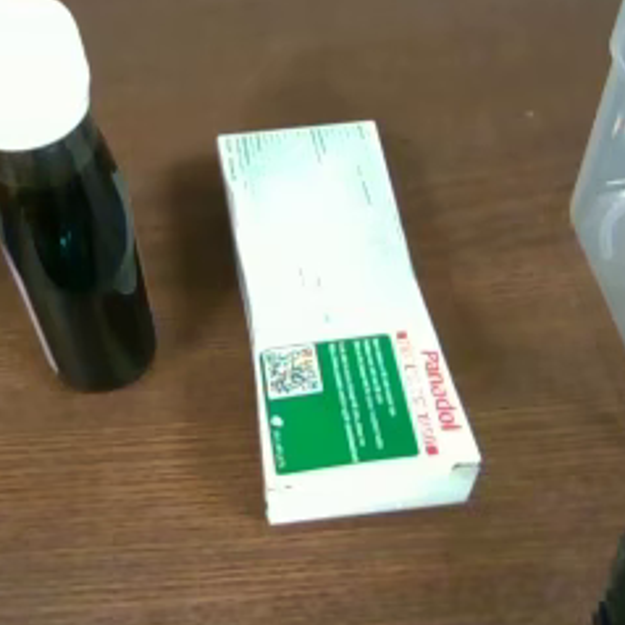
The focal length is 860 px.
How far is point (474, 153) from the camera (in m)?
0.295
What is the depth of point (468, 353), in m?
0.247
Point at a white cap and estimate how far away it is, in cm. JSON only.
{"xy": [6, 48], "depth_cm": 17.4}
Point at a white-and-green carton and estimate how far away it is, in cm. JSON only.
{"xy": [368, 442], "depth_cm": 20.2}
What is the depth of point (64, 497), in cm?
23.1
